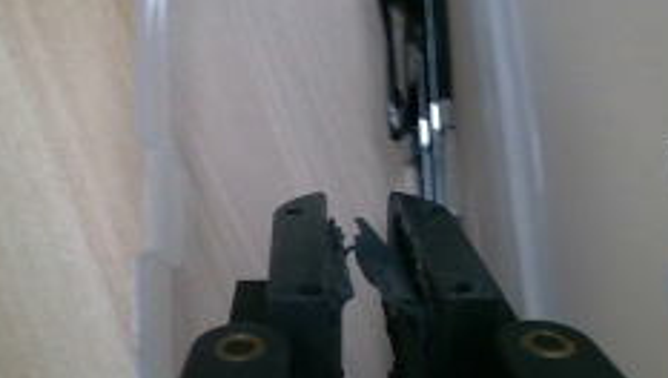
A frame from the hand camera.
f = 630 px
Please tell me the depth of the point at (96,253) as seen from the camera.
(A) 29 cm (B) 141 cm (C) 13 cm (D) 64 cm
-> C
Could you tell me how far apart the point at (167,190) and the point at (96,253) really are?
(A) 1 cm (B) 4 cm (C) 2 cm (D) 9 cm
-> C
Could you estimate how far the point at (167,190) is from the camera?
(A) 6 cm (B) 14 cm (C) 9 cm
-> B
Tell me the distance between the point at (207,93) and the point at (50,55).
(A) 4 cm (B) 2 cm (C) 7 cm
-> A
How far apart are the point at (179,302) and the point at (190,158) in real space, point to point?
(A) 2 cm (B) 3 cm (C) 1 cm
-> B
